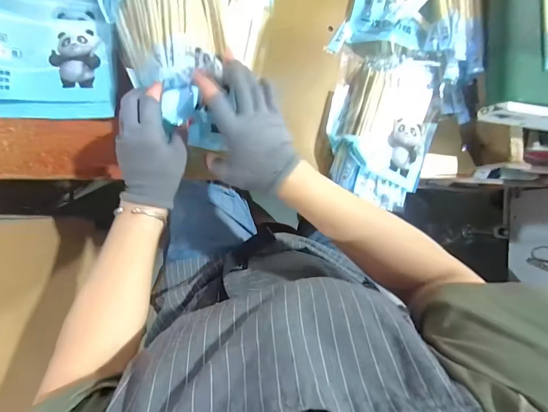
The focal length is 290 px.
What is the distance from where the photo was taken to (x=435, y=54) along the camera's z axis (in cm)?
46.8

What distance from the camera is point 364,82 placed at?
0.472 meters

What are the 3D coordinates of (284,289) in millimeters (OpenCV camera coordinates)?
(9, 75, 263)

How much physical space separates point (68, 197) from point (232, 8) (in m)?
0.786

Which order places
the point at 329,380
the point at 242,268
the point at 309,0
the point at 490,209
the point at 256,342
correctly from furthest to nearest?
the point at 490,209 > the point at 309,0 > the point at 242,268 > the point at 256,342 > the point at 329,380

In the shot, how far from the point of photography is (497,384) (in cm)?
16.6

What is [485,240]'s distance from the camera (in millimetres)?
1039

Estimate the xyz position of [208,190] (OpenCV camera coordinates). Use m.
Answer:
(-0.109, -0.025, 0.484)

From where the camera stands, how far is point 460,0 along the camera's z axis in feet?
1.518

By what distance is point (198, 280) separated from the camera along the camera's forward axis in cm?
44.5

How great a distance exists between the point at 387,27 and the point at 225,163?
37.2 centimetres

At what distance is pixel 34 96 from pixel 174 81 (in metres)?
0.227

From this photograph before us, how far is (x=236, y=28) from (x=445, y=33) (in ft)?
1.073

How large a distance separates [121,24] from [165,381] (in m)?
0.452

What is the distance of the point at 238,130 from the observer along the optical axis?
33.1cm

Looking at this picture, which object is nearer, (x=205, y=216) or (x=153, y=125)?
(x=153, y=125)

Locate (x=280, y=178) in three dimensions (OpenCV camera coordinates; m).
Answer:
(0.007, -0.030, 0.326)

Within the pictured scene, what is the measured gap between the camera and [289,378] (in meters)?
0.178

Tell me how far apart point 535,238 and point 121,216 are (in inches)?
49.03

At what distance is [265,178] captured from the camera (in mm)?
329

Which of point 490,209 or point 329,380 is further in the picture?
point 490,209

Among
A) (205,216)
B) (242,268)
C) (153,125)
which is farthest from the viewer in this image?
(205,216)
